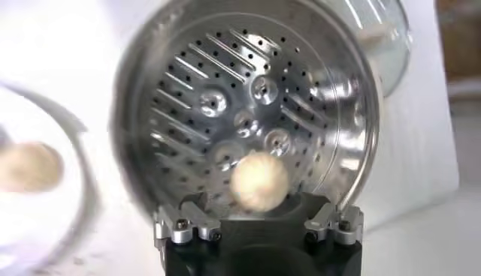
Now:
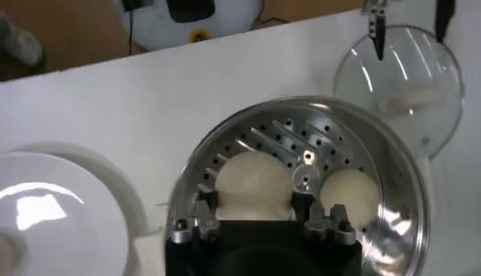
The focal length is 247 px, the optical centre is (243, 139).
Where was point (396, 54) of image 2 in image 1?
out of view
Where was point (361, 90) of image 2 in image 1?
hidden
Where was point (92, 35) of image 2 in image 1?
hidden
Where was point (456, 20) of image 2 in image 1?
out of view
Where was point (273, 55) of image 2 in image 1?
out of view
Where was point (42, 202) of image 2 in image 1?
out of view
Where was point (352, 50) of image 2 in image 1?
out of view
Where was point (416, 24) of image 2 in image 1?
out of view
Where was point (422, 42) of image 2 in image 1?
out of view
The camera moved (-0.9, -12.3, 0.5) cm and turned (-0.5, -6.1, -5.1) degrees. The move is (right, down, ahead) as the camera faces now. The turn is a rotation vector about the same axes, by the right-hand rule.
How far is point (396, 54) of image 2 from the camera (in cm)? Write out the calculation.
Same point in image 1: out of view, so can't triangulate
Depth by eye: about 49.1 cm
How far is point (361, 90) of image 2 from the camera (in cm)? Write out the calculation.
Same point in image 1: hidden, so can't triangulate
Depth by eye: about 48.6 cm
